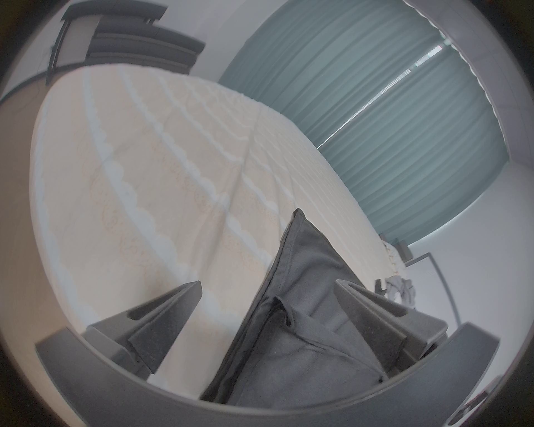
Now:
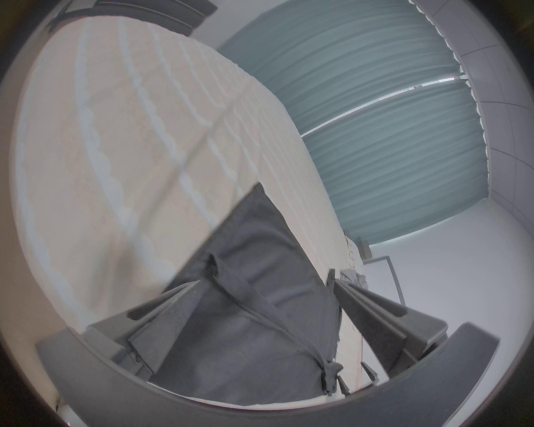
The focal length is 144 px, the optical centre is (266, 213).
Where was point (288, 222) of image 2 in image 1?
[331, 242]
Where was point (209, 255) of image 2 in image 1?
[273, 298]
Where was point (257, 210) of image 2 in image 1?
[303, 238]
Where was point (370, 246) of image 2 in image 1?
[409, 246]
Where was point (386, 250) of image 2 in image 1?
[426, 246]
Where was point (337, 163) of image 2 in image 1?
[358, 167]
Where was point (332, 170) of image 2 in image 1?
[354, 175]
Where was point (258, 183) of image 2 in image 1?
[297, 210]
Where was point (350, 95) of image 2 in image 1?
[353, 97]
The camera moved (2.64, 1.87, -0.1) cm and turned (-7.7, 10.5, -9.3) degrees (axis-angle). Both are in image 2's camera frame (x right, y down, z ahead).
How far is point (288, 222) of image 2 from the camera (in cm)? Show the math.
Match in image 1: (331, 242)
Lens distortion: small
Without the rotation = (331, 242) rotated by (7.7, -10.5, 9.3) degrees = (297, 228)
Shift in x = 297 − 288 = 9 px, too small to triangulate
Depth by eye ≈ 33.4 cm
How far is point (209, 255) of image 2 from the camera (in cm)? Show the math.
Match in image 1: (273, 298)
Lens distortion: too large to triangulate
Depth by eye ≈ 13.8 cm
